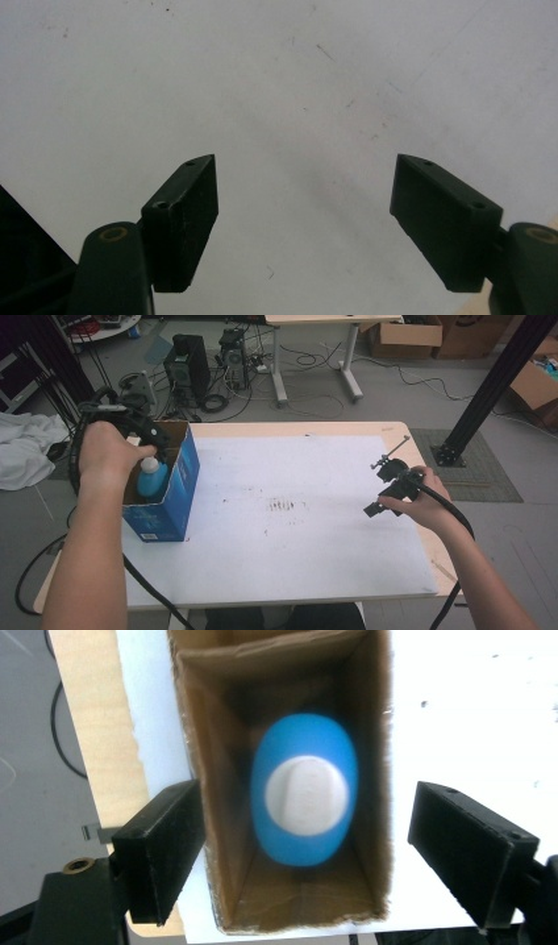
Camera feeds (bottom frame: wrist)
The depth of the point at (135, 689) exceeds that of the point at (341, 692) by 0.048 m.
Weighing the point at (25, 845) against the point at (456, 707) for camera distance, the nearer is the point at (456, 707).
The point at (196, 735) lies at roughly 0.139 m from the camera.
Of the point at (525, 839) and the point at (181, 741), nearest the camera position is the point at (525, 839).
